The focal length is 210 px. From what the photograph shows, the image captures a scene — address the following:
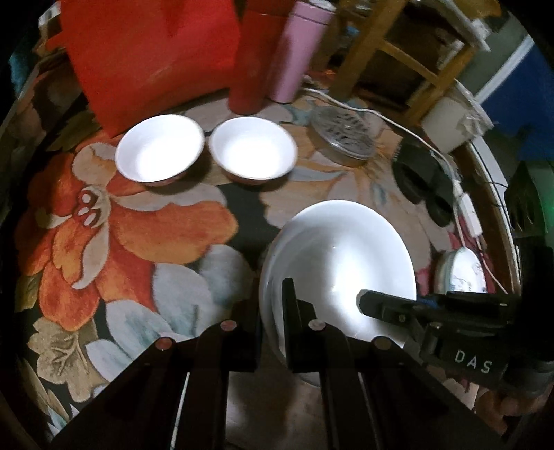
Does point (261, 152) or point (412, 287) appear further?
point (261, 152)

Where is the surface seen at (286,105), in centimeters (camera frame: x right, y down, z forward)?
(2.2, -25.6, 38.2)

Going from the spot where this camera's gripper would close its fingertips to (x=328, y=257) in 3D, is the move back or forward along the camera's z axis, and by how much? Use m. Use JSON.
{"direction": "forward", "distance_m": 0.021}

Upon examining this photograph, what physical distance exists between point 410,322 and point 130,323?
10.27 inches

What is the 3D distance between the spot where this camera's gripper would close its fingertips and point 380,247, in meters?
0.08

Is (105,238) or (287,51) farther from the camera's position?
(287,51)

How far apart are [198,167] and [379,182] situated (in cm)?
32.2

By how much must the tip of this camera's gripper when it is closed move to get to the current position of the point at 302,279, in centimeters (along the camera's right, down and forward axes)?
(1.9, 0.0, 1.6)

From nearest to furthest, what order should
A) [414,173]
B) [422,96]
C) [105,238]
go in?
1. [105,238]
2. [414,173]
3. [422,96]

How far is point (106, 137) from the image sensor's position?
0.25 metres

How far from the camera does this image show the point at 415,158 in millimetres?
371

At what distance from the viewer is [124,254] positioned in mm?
207

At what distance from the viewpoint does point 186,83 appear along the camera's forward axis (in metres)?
0.26

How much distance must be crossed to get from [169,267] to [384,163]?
0.44 m

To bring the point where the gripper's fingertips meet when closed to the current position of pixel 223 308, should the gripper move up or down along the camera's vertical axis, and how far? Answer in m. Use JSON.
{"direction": "down", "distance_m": 0.051}

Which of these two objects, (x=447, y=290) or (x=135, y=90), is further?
(x=447, y=290)

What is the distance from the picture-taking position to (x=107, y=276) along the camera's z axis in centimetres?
19.0

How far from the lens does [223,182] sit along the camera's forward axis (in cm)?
27.7

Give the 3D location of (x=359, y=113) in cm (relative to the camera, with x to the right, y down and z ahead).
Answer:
(21.4, -30.3, 45.7)

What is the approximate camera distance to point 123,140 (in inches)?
7.98

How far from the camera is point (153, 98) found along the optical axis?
0.791 feet

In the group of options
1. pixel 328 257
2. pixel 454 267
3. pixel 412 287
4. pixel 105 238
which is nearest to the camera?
pixel 412 287

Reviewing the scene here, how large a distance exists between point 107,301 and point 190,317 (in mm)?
106

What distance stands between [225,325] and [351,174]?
1.131 ft

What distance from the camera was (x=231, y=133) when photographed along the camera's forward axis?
265 millimetres

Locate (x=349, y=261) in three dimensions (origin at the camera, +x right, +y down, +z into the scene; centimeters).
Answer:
(5.5, 2.3, 15.0)

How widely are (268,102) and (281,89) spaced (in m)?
0.04
